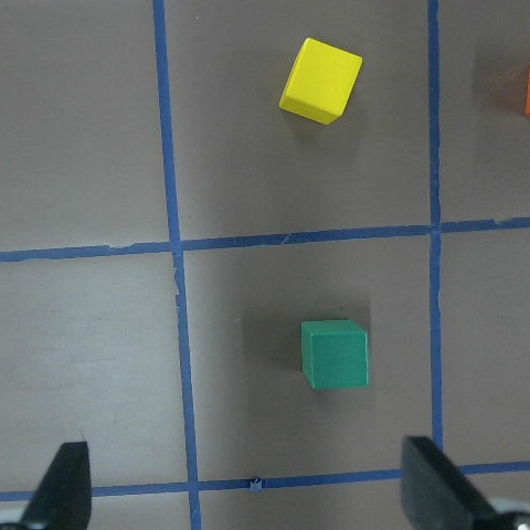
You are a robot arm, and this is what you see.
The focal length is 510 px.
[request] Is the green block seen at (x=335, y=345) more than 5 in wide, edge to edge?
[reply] No.
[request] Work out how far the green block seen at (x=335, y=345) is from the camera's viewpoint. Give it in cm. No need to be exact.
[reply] 44 cm.
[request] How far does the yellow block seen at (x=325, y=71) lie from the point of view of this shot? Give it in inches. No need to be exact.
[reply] 16 in.
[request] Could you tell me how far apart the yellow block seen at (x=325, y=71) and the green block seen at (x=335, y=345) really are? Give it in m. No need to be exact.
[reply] 0.23 m.
